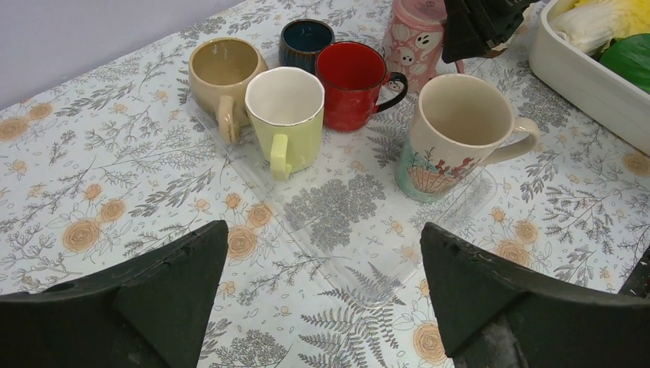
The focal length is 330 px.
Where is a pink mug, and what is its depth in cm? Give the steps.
Pixel: (411, 45)
Edge pixels: (383, 40), (441, 48)
Span in the image = sqrt((441 - 383)**2 + (48 - 40)**2) = 59 px
Actual span ~ 8.0 cm
Depth = focal length * actual span / span in the image = 330 * 8.0 / 59 = 44.7 cm
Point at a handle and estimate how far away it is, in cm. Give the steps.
Pixel: (280, 168)
Edge pixels: (278, 134), (282, 181)
Span in the image = sqrt((282 - 278)**2 + (181 - 134)**2) = 47 px
Actual span ~ 4.9 cm
Depth = focal length * actual span / span in the image = 330 * 4.9 / 47 = 34.4 cm
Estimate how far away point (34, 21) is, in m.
0.42
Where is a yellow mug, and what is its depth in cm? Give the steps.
Pixel: (285, 92)
Edge pixels: (256, 133), (323, 107)
Span in the image = sqrt((323 - 256)**2 + (133 - 107)**2) = 72 px
Actual span ~ 7.6 cm
Depth = focal length * actual span / span in the image = 330 * 7.6 / 72 = 34.8 cm
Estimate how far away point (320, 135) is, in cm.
37.8
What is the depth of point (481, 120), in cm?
34.2
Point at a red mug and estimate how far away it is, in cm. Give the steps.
Pixel: (352, 73)
Edge pixels: (356, 42), (368, 120)
Span in the image = sqrt((368 - 356)**2 + (120 - 42)**2) = 79 px
Actual span ~ 10.1 cm
Depth = focal length * actual span / span in the image = 330 * 10.1 / 79 = 42.2 cm
